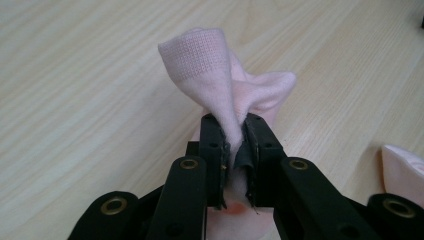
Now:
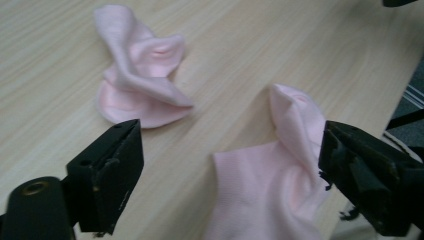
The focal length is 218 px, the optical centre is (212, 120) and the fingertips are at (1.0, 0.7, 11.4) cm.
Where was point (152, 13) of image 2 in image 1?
[240, 45]
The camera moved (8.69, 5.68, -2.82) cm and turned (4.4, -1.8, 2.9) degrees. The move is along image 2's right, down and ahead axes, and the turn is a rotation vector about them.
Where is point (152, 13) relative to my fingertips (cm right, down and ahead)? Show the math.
In image 1: (240, 45)
Lens distortion: small
With the camera's turn undone = (240, 45) rotated by (-4.4, 1.8, -2.9) degrees = (243, 62)
Parallax in x = 243 - 152 = 91 px
Pixels from centre = 243 - 212 = 31 px
Depth = (focal length * move right - pixels from centre * move ahead) / parallax = (218 * 8.69 - 31 * (-2.82)) / 91 = (1894.42 - (-87.42)) / 91 = 1981.84 / 91 = 21.8 cm
Right of the camera = (x - centre x) * depth / focal length = (152 - 212) * 21.8 / 218 = -6.0 cm
Down from the camera = (y - centre y) * depth / focal length = (13 - 120) * 21.8 / 218 = -10.7 cm
Offset = (right, down, depth) - fingertips = (-6.0, -10.7, 21.8) - (1.0, 0.7, 11.4) = (-7.0, -11.4, 10.4) cm
Between the fingers? no
